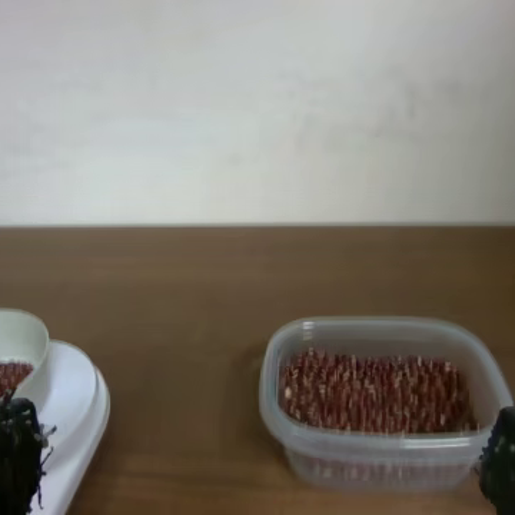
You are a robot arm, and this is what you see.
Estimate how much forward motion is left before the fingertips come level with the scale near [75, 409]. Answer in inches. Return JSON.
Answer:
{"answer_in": 7.6}
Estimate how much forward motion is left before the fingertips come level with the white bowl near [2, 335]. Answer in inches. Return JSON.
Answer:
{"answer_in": 9.5}
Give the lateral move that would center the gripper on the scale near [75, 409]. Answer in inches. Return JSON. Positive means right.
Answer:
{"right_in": -5.8}
